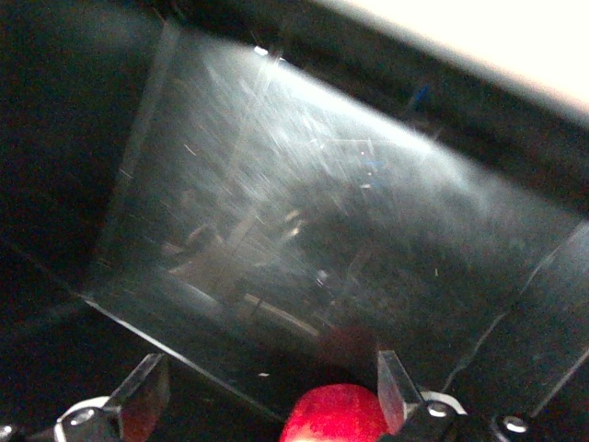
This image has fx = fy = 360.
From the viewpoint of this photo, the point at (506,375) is 8.2 inches away.
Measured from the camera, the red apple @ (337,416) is 7.6 inches away.
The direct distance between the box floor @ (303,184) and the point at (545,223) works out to 5.2 inches.
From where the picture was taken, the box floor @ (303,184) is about 8.3 inches away.
